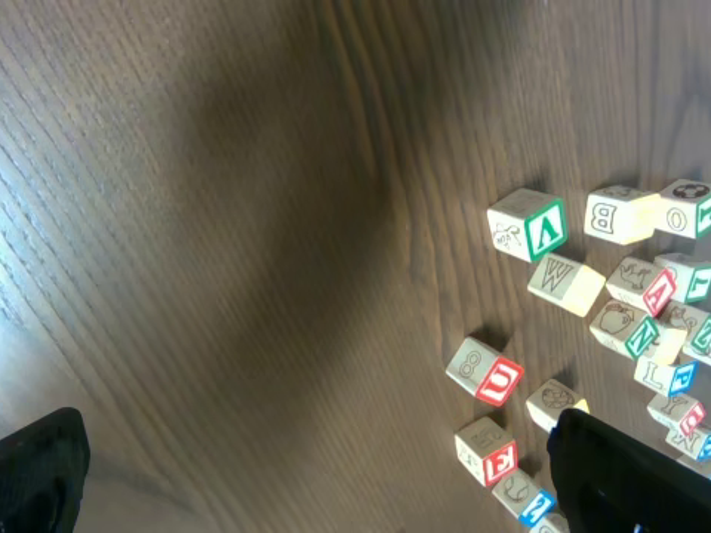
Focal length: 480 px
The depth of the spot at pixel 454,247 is 304 millimeters.
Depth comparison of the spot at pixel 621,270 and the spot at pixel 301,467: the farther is the spot at pixel 621,270.
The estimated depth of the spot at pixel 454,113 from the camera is 271 millimeters.
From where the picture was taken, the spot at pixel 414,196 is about 277 millimeters away.
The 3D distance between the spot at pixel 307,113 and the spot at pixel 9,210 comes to 137 millimeters.
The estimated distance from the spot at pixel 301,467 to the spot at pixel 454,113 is 233 millimeters.
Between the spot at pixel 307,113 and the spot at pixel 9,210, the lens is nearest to the spot at pixel 9,210.
